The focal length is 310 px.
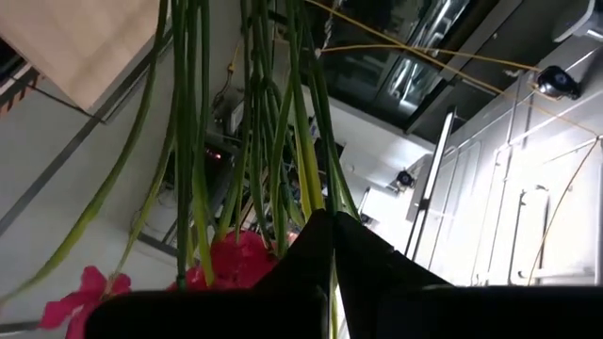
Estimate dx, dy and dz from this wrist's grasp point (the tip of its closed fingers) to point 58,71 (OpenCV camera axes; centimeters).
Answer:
(-27.8, -12.4, 21.6)

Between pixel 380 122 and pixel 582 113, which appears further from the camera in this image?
pixel 380 122

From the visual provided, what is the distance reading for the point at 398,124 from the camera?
472.2 cm

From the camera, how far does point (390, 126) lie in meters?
4.764

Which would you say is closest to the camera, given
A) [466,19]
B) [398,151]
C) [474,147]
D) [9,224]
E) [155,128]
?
[9,224]

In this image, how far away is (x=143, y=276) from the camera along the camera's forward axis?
11.205ft

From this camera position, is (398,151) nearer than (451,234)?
No

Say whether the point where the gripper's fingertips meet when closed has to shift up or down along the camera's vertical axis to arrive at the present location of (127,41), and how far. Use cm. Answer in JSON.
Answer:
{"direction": "up", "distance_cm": 18.4}

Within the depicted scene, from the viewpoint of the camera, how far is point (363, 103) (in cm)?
464.2

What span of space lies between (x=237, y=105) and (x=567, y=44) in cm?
351.9

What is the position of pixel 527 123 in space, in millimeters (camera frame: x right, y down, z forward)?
(2310, -480, 3192)

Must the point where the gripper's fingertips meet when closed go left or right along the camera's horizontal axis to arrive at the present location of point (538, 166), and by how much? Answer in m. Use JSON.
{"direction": "right", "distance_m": 2.110}

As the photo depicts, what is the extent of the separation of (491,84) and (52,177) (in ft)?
14.767

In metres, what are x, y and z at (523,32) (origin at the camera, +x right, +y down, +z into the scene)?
(2.325, -1.478, 3.266)

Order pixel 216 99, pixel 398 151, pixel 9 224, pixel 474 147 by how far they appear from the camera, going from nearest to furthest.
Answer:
pixel 9 224, pixel 216 99, pixel 474 147, pixel 398 151

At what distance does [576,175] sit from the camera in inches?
93.76

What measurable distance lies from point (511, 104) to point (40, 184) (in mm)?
4411

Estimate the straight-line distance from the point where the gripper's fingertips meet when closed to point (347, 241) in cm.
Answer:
2.8

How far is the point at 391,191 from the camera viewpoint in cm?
471.8

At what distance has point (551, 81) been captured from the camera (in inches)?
111.77

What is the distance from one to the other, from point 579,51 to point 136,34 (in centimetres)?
392.4

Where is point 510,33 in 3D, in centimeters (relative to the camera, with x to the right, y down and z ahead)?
(223.2, -150.0, 334.0)

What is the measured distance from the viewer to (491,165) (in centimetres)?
346.1

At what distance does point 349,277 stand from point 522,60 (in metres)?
4.396

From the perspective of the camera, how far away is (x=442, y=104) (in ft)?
14.226

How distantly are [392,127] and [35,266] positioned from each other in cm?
435.4

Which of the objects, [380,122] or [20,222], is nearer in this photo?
[20,222]
